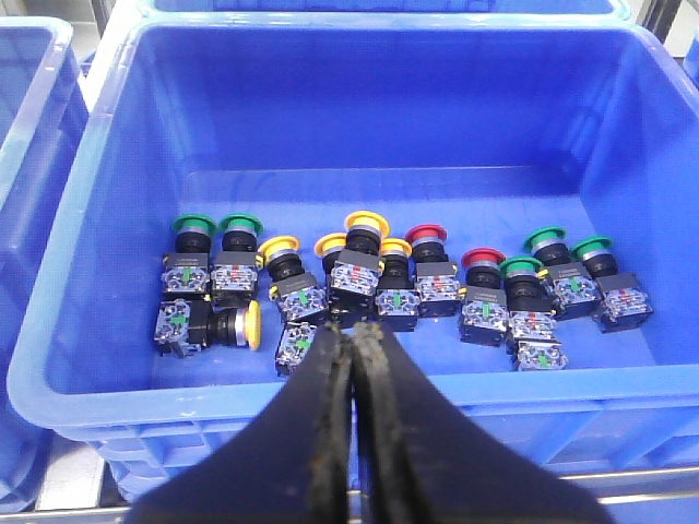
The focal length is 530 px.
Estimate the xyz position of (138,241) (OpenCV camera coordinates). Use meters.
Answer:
(-0.152, 0.003, 0.386)

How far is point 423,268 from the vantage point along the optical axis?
0.453 metres

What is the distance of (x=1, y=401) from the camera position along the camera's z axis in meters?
0.310

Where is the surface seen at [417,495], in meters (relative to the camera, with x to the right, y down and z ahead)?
(0.008, 0.029, 0.061)

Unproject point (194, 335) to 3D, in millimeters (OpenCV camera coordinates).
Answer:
(-116, 73, 401)

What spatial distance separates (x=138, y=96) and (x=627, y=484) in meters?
0.444

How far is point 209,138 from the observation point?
20.09 inches

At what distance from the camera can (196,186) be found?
52.9 centimetres

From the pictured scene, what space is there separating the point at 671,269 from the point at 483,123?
209 millimetres

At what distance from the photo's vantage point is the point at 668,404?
266mm

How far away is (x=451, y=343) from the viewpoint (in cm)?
43.9

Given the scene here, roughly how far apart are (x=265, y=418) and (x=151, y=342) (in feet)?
1.170

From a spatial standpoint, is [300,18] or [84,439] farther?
[300,18]

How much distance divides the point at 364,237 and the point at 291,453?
14.52 inches

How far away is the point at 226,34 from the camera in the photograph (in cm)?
42.9

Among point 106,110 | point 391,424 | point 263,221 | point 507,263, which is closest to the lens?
point 391,424

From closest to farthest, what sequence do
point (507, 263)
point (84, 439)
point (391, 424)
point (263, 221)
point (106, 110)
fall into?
point (391, 424) < point (84, 439) < point (106, 110) < point (507, 263) < point (263, 221)

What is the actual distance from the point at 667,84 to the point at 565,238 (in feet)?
0.523

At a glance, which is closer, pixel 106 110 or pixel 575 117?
pixel 106 110

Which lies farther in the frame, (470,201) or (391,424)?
(470,201)

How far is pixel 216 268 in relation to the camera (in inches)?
17.17

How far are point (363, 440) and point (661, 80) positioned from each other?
430 mm

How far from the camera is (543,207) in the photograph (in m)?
0.538
